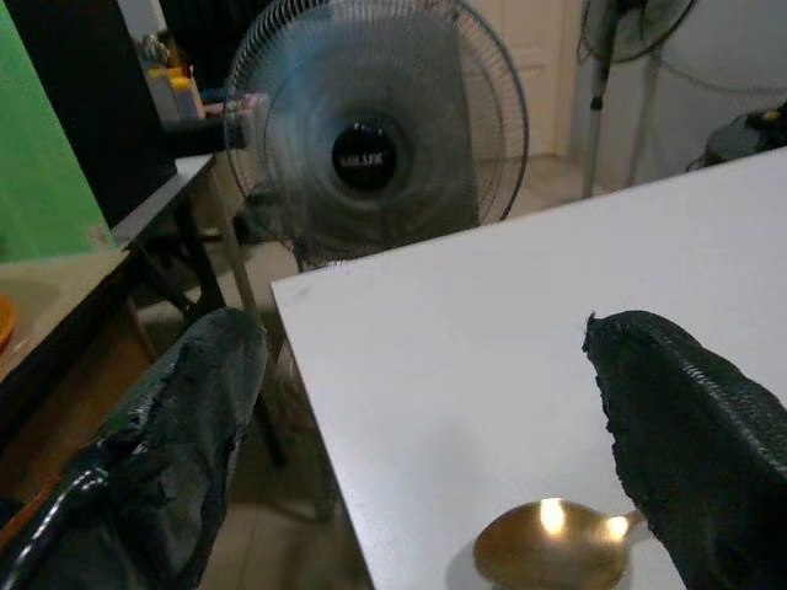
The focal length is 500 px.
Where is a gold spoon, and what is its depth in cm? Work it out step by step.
Pixel: (553, 541)
Edges: (474, 543), (626, 543)
Size in the image = 626 - 474 = 152 px
Physical size ≈ 5.9 cm
Depth = focal length * physical size / size in the image = 500 * 5.9 / 152 = 19.4 cm
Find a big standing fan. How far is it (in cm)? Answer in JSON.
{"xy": [374, 130], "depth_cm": 70.1}
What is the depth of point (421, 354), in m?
0.33
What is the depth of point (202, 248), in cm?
78.5
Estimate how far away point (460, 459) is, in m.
0.25
